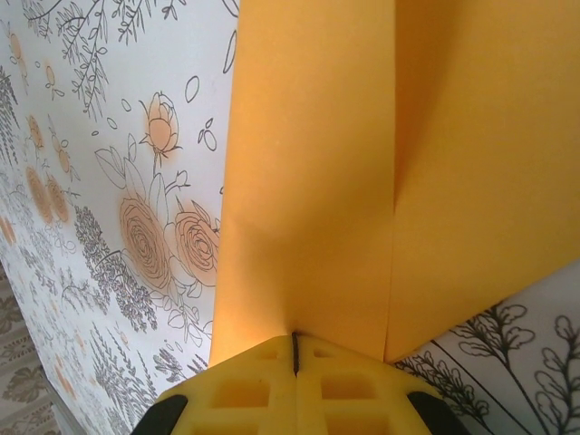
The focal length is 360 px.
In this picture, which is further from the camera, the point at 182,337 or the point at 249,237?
the point at 182,337

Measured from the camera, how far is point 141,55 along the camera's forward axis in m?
0.10

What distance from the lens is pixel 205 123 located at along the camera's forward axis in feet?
0.30

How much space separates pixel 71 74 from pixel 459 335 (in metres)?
0.16

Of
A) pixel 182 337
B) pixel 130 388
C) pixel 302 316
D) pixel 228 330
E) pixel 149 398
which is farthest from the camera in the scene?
pixel 130 388

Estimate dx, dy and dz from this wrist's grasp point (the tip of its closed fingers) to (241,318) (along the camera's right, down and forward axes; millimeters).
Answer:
(-16, -7, 8)

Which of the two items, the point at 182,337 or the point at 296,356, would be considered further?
the point at 182,337

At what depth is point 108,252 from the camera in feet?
0.58

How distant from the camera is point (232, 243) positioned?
9.8 centimetres

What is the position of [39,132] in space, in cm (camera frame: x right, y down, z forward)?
(-14.0, -4.7, 19.4)

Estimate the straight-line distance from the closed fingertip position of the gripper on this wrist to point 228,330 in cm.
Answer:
2.6

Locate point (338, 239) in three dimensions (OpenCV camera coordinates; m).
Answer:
(0.009, 0.005, 0.074)

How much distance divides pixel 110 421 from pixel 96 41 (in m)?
0.33

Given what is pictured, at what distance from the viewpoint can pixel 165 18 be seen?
91mm

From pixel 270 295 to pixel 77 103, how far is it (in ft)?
0.40

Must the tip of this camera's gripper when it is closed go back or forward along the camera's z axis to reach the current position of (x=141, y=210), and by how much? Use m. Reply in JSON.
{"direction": "forward", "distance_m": 0.041}

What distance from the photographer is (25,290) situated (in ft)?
1.39

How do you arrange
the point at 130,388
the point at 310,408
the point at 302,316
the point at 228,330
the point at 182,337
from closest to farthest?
1. the point at 310,408
2. the point at 302,316
3. the point at 228,330
4. the point at 182,337
5. the point at 130,388

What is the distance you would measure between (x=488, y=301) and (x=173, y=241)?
10.0cm

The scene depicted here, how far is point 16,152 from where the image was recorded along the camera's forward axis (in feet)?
0.80

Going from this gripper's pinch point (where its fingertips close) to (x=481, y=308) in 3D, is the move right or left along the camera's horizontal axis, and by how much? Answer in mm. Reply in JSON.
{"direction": "right", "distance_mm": 30}

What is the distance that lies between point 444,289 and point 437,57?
0.04 metres

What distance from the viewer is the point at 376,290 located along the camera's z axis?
71mm

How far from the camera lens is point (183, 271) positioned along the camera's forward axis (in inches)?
4.98

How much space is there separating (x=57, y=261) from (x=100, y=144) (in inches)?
6.43

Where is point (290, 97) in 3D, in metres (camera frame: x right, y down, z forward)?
(0.000, -0.024, 0.071)
